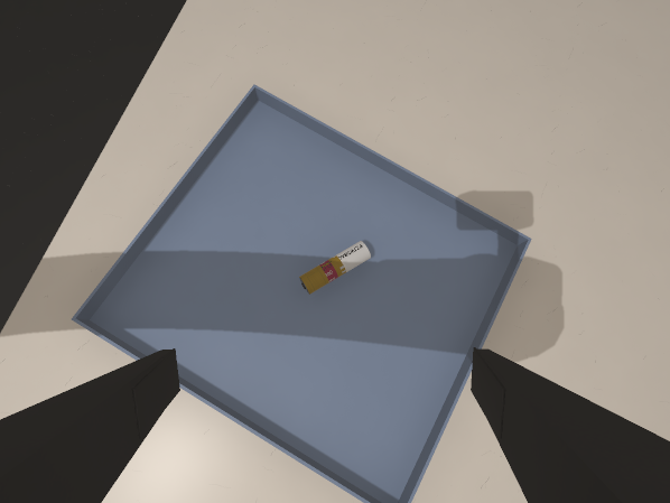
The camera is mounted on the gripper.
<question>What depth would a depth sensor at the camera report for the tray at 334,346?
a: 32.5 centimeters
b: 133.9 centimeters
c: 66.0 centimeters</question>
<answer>a</answer>
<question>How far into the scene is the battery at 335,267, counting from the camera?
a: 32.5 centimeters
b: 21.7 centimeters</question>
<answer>a</answer>
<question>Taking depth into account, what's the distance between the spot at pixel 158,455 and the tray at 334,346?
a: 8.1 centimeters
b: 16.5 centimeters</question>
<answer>b</answer>
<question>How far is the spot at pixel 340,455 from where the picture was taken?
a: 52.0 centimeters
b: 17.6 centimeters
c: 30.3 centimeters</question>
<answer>c</answer>
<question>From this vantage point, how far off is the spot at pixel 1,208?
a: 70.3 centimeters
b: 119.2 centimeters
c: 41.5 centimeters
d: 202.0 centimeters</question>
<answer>b</answer>
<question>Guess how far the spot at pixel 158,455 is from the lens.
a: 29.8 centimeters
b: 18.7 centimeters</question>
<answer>a</answer>
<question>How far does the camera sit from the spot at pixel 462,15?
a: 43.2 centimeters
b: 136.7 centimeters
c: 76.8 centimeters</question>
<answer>a</answer>
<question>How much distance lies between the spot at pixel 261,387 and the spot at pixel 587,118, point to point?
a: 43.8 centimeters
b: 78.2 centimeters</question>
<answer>a</answer>
